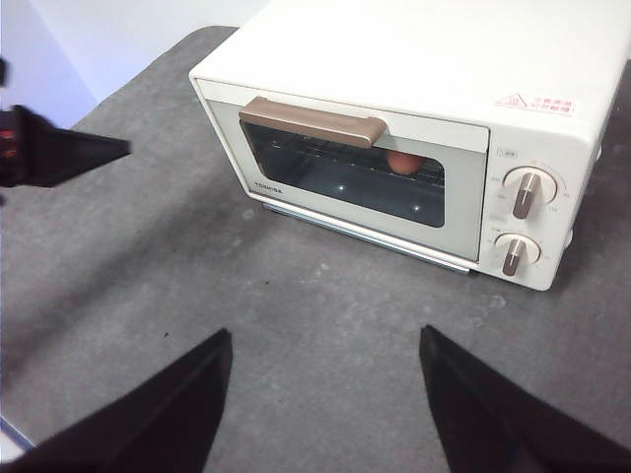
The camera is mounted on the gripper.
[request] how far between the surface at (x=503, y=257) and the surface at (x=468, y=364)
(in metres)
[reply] About 0.327 metres
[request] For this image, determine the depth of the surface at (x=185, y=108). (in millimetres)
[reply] About 786 millimetres
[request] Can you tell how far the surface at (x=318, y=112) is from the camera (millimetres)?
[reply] About 375 millimetres
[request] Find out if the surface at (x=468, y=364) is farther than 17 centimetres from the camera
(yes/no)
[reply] No
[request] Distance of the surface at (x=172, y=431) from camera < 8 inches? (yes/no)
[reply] Yes
